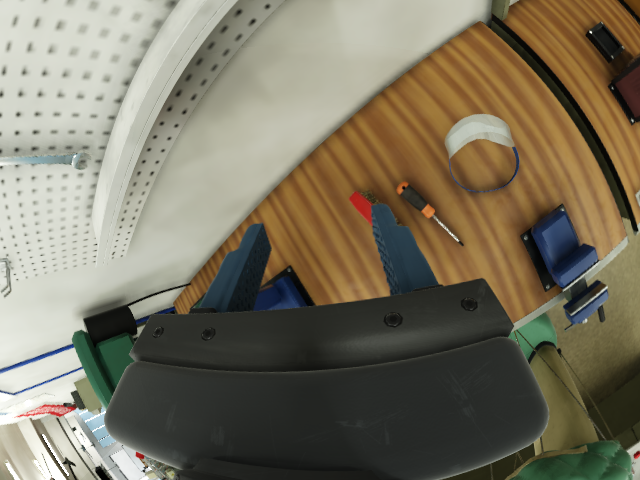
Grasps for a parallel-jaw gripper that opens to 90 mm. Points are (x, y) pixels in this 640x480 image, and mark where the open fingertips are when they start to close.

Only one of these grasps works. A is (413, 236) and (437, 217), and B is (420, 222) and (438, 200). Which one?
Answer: B

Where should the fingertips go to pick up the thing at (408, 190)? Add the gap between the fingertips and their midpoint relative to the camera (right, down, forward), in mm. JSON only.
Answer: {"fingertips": [[408, 214], [432, 194]], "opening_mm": 73, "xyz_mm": [230, -82, 540]}

